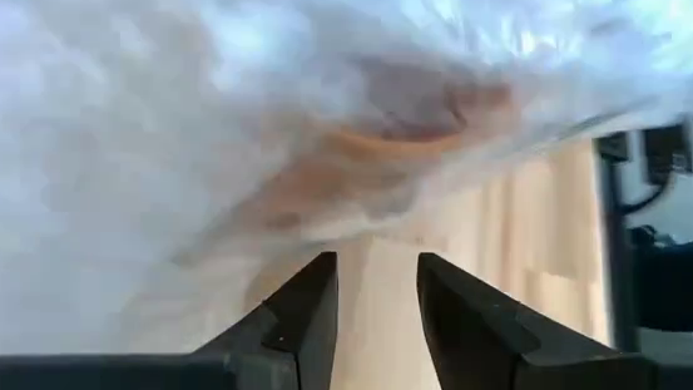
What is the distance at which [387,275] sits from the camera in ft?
0.592

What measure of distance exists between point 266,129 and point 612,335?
20.6 centimetres

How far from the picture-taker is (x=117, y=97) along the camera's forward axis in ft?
0.516

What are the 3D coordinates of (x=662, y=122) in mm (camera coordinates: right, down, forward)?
(185, -43, 237)

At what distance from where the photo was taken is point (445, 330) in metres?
0.085

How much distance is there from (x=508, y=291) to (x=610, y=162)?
4.48 inches

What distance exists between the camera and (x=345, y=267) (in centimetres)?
17.5

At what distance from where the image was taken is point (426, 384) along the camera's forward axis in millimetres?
173

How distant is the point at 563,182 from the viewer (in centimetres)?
22.9

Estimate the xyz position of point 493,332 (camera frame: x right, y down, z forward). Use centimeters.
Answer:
(2.3, 2.2, 6.4)

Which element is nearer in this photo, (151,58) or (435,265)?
(435,265)

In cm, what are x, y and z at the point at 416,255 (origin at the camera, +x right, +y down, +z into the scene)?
(3.2, 2.8, 18.8)

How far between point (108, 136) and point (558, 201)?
22.1 cm

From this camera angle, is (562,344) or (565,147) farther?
(565,147)

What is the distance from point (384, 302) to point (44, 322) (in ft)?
0.412

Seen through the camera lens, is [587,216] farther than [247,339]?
Yes

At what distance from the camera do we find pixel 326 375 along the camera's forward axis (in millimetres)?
84

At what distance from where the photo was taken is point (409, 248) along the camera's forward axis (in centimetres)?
18.7

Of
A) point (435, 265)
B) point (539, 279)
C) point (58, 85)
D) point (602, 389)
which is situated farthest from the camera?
point (539, 279)

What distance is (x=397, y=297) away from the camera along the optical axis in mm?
179

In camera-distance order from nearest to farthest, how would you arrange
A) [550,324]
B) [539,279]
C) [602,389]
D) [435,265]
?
[602,389], [550,324], [435,265], [539,279]

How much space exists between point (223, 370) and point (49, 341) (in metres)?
0.137

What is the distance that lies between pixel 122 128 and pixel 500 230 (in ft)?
0.585
